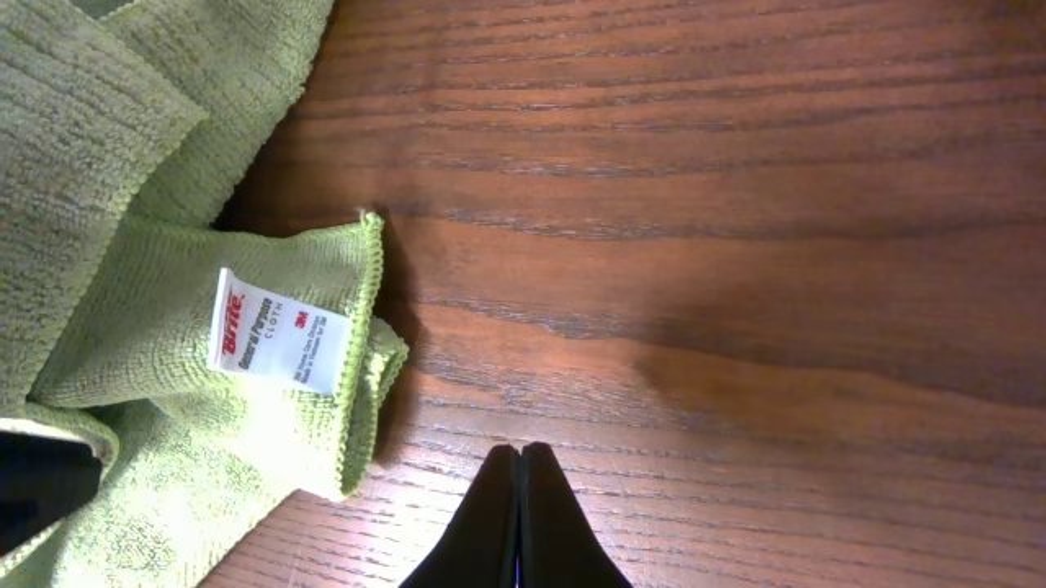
Input: Image-space vertical direction needed to move the white tag onto the cloth near (151, 89): up or down?
Output: Up.
Input: Is the white tag broader than 1.6 inches?
Output: No.
